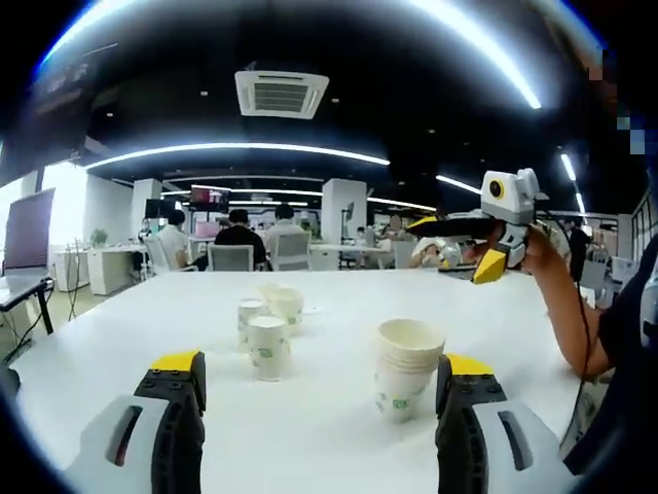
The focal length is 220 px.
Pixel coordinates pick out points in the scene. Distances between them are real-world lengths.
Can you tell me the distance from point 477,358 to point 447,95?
2723 millimetres

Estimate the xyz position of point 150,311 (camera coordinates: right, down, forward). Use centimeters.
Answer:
(-46.7, 14.0, 43.3)

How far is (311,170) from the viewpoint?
5.164 metres

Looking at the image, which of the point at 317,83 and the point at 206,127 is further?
the point at 206,127

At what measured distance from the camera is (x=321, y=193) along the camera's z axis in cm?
570.6

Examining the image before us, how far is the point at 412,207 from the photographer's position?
5.142 m

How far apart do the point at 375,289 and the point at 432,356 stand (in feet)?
2.145

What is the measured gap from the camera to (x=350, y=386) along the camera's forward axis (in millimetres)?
262

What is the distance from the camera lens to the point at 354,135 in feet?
10.325

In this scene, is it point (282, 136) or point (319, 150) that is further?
point (319, 150)

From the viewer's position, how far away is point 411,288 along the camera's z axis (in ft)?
2.665

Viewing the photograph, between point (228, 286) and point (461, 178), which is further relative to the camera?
point (461, 178)

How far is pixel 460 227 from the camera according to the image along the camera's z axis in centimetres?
24.6

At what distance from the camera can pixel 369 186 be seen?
5.275 m

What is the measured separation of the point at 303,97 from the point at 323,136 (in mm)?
1336

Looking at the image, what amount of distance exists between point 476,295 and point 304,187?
543.6cm

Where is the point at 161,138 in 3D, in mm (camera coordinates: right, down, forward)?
(-2900, -2138, 2608)

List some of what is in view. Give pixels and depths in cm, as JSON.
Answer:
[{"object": "white table", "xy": [145, 318], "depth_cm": 38.6}]
